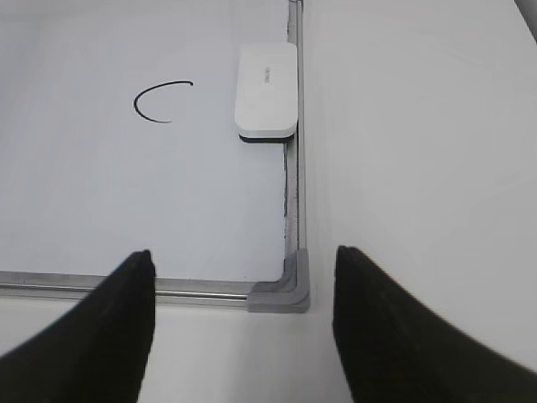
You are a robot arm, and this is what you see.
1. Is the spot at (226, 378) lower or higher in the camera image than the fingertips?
lower
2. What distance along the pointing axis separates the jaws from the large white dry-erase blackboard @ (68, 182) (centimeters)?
28.7 cm
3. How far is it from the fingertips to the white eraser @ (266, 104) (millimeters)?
333 mm
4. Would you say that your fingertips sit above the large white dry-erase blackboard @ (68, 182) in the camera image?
no
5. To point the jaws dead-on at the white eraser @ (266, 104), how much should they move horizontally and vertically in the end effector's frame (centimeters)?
2.9 cm to the right, 3.5 cm down
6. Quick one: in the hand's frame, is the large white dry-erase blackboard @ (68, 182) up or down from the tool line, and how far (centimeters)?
9.6 cm down
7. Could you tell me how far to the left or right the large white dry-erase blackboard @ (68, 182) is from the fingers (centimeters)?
15.6 cm to the left
